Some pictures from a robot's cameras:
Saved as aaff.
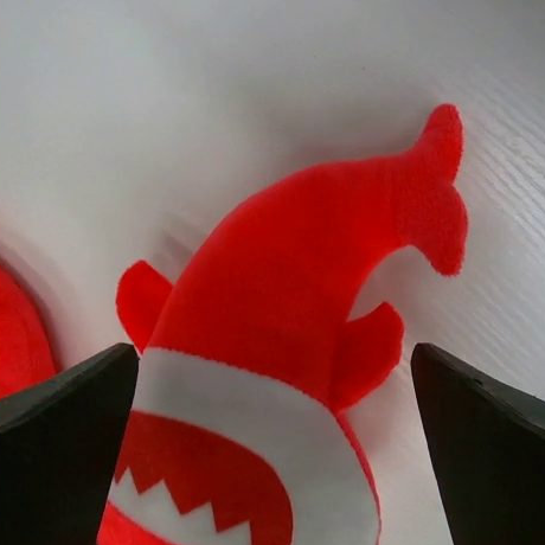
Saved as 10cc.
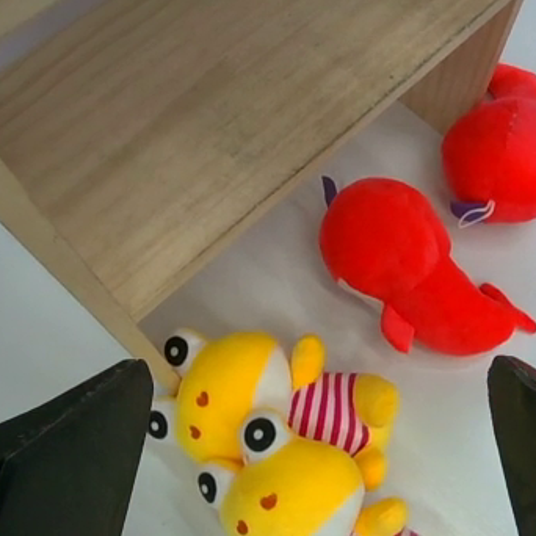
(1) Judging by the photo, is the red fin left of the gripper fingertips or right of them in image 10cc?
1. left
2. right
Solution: 2
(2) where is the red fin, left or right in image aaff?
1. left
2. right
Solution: 2
